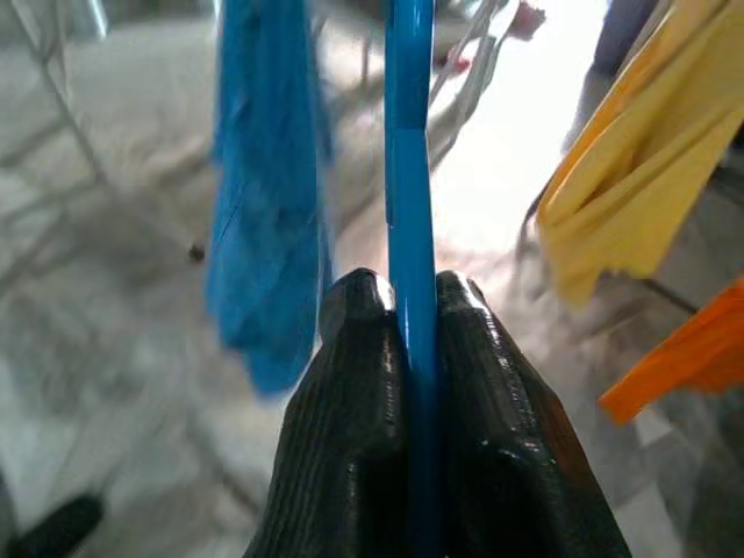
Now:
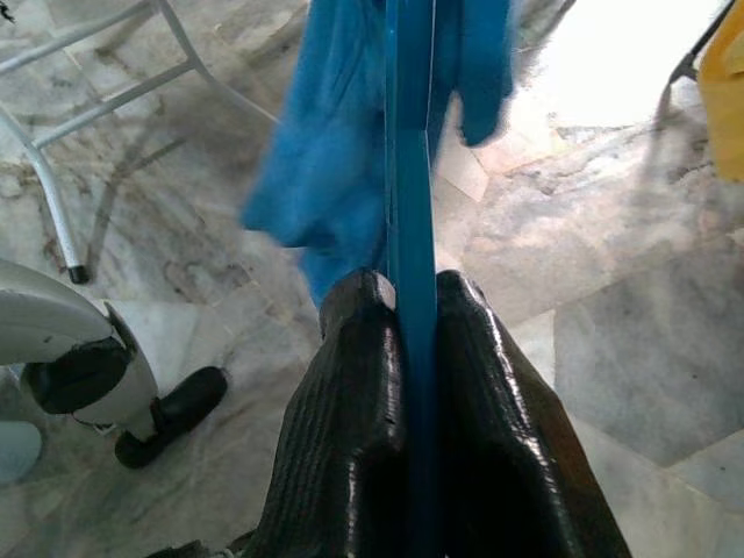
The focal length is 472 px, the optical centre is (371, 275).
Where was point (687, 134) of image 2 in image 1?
[540, 262]
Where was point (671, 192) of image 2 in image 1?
[531, 310]
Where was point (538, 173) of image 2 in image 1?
hidden
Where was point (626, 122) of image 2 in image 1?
[493, 249]
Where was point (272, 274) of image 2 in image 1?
[164, 389]
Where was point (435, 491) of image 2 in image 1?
on the gripper
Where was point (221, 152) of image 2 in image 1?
[121, 265]
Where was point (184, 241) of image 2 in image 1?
[71, 354]
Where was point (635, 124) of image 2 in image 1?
[500, 252]
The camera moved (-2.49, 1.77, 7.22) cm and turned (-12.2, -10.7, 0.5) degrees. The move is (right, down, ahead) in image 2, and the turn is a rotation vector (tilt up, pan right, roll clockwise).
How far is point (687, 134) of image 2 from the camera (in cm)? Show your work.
In image 1: (540, 262)
Lens distortion: small
With the camera's turn undone = (540, 262) rotated by (12.2, 10.7, -0.5) degrees = (655, 151)
Parallax in x = 655 - 687 = -32 px
Pixels from centre = 655 - 371 = 284 px
Depth = (focal length * move right - pixels from centre * move ahead) / parallax = (472 * (-2.49) - 284 * 7.22) / (-32) = (-1175.28 - 2050.48) / (-32) = -3225.76 / (-32) = 100.8 cm
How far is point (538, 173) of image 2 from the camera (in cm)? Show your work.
In image 1: hidden, so can't triangulate
Depth by eye: about 95.6 cm
